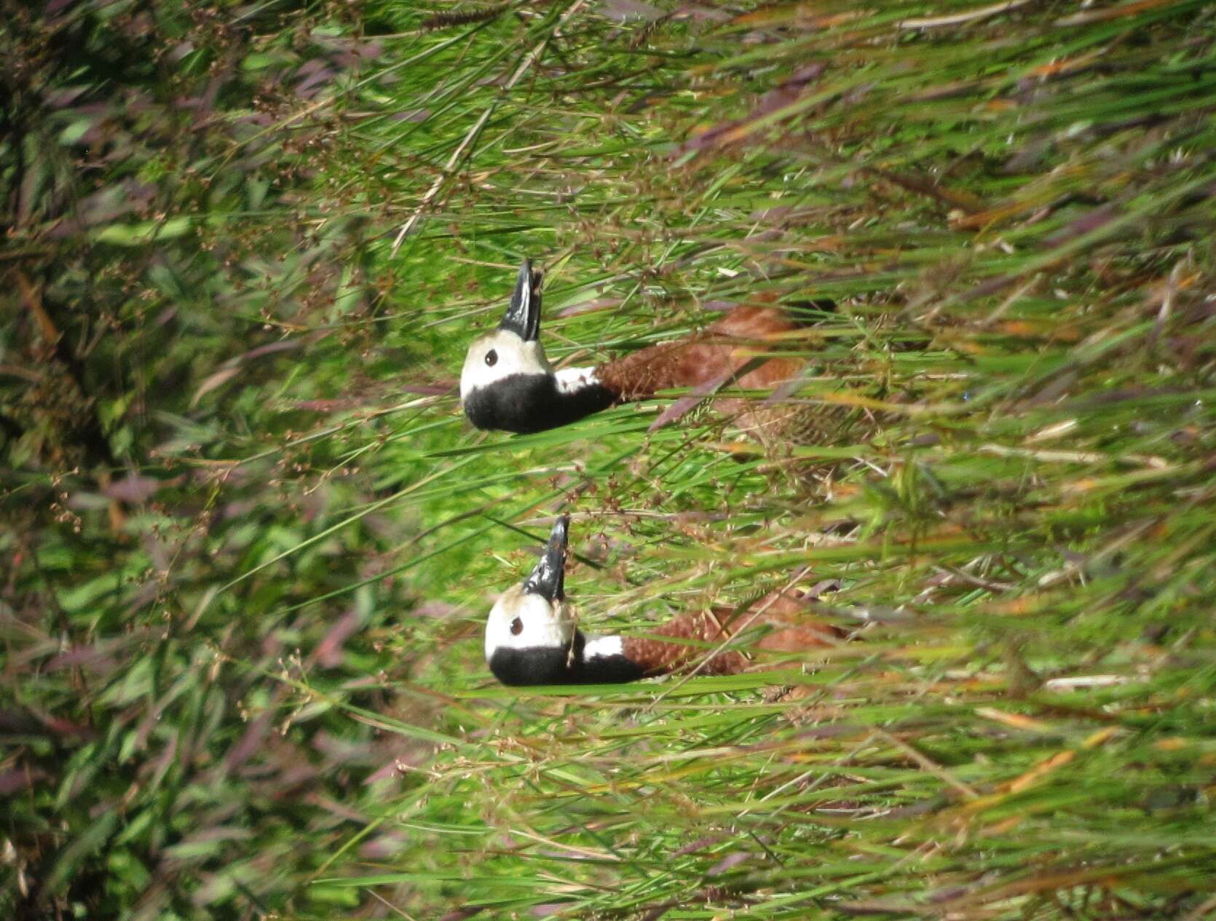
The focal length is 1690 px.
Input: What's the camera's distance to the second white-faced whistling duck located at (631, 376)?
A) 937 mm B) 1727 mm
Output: A)
